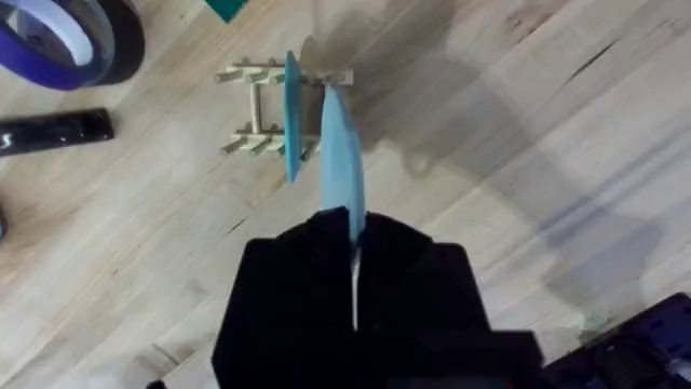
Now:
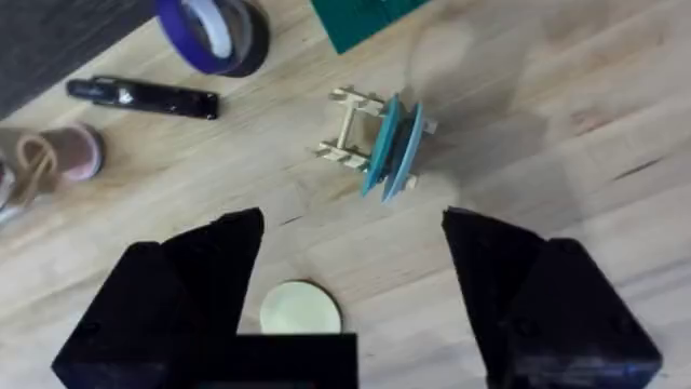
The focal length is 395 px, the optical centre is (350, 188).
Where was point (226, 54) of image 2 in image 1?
[89, 60]
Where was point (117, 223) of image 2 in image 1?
[49, 283]
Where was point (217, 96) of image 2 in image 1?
[106, 111]
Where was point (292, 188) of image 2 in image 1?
[226, 190]
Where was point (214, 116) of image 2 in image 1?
[110, 134]
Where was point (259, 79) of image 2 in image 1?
[146, 77]
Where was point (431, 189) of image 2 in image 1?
[377, 147]
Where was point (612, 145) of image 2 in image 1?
[558, 41]
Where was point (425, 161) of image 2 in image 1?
[363, 117]
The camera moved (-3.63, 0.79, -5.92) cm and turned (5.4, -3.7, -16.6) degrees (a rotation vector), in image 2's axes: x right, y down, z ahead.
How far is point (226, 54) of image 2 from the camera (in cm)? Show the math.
Same point in image 1: (89, 60)
Lens distortion: small
Without the rotation = (89, 60) rotated by (-5.4, 3.7, 16.6) degrees = (170, 43)
Disparity in x = 170 - 226 = -56 px
Pixels from centre = 170 - 350 = -180 px
Depth = (focal length * move right - pixels from centre * move ahead) / disparity = (395 * (-3.63) - (-180) * (-5.92)) / (-56) = (-1433.85 - 1065.6) / (-56) = -2499.45 / (-56) = 44.6 cm
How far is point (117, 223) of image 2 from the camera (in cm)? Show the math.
Same point in image 1: (49, 283)
Lens distortion: small
Without the rotation = (49, 283) rotated by (-5.4, 3.7, 16.6) degrees = (64, 233)
Disparity in x = 64 - 117 = -53 px
Pixels from centre = 64 - 350 = -286 px
Depth = (focal length * move right - pixels from centre * move ahead) / disparity = (395 * (-3.63) - (-286) * (-5.92)) / (-53) = (-1433.85 - 1693.12) / (-53) = -3126.97 / (-53) = 59.0 cm
